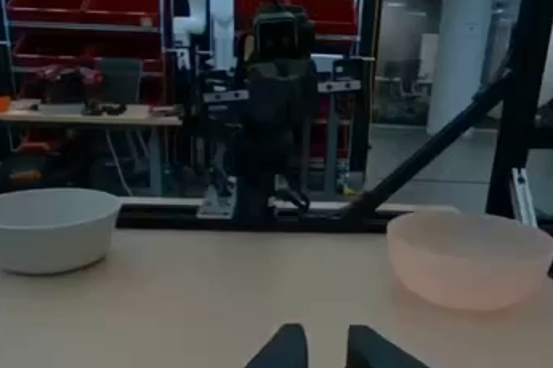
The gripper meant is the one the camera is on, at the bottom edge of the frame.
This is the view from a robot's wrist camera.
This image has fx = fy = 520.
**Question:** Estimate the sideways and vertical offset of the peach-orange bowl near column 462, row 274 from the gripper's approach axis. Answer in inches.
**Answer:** Right by 6.2 inches, then down by 5.0 inches

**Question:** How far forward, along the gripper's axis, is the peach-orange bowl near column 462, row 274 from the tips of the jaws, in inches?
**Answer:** Roughly 14.7 inches

